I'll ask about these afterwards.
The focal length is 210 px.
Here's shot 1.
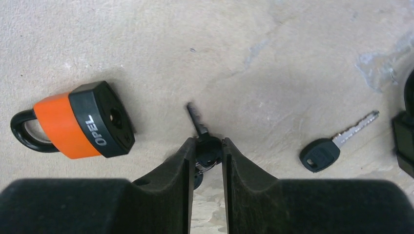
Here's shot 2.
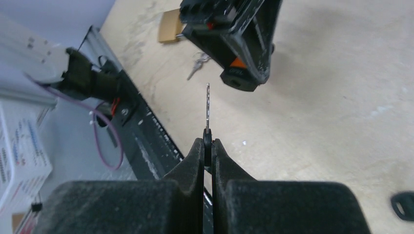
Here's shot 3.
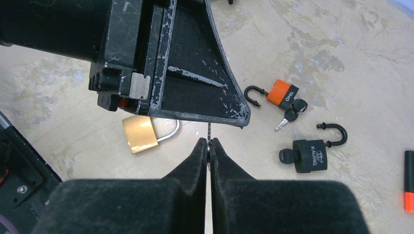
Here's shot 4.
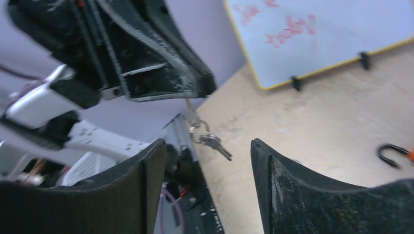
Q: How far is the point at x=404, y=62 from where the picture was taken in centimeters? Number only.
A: 42.2
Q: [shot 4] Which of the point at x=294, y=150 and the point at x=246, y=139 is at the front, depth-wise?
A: point at x=294, y=150
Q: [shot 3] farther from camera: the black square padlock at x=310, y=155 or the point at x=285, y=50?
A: point at x=285, y=50
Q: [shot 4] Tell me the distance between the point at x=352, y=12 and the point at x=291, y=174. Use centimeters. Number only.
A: 50.7
